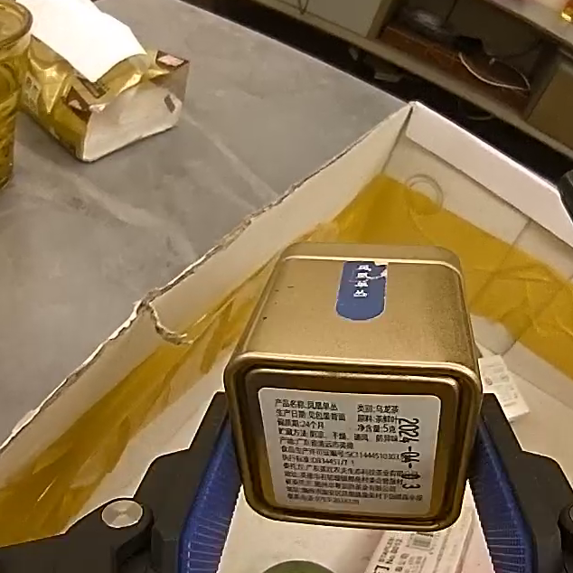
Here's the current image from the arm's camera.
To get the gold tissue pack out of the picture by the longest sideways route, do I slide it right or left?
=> right
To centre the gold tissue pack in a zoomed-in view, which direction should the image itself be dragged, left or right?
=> right
